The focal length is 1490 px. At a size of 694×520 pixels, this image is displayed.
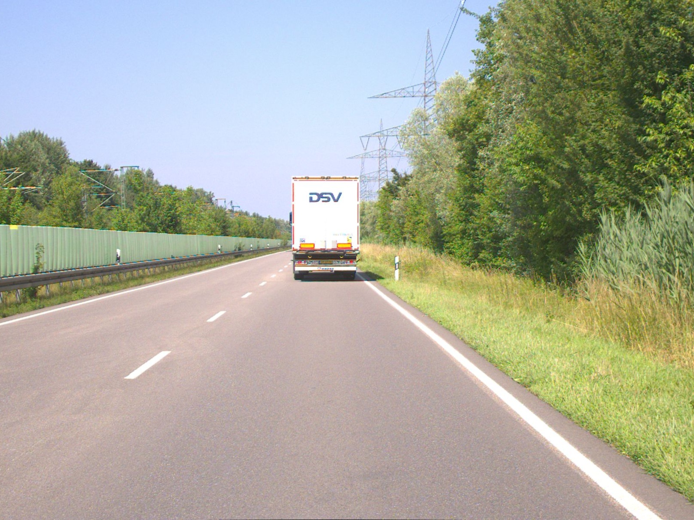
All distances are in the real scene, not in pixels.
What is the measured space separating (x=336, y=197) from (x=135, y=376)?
129ft

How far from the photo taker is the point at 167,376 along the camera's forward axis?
16.2m

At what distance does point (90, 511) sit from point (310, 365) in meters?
9.48

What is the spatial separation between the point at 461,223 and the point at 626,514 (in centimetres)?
7126

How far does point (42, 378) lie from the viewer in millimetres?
16157

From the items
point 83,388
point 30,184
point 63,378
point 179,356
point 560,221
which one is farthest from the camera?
point 30,184

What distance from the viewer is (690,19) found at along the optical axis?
30.1m

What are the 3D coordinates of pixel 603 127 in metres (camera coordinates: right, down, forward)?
(6.17, -3.17, 35.81)

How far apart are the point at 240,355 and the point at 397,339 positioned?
11.4 feet

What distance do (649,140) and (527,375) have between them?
17.1 m

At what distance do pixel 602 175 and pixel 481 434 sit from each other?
25210 millimetres

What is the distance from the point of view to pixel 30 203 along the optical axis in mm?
54042

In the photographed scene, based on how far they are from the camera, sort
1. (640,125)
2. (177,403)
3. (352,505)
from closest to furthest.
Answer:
(352,505) < (177,403) < (640,125)

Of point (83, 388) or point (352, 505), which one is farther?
point (83, 388)

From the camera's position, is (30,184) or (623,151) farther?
(30,184)

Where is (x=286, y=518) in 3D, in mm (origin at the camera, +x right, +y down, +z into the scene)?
(-327, 1399, 8076)

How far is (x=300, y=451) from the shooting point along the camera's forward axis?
10.6 m

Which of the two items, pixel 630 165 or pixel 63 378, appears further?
pixel 630 165

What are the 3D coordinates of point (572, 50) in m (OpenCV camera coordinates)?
(5.80, -5.36, 38.30)

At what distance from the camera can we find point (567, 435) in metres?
11.4

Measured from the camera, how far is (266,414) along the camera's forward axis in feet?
42.0

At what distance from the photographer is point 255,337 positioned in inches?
895

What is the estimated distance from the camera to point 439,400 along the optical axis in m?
13.9
